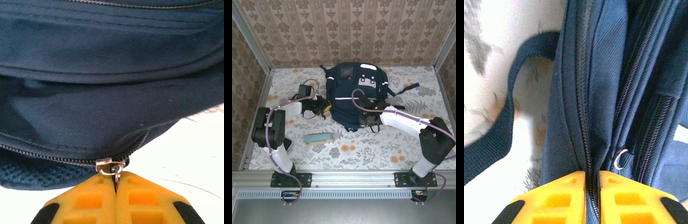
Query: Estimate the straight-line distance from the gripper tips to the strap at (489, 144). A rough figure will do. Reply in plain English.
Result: The distance separating the strap at (489, 144) from the fingertips is 6 cm.
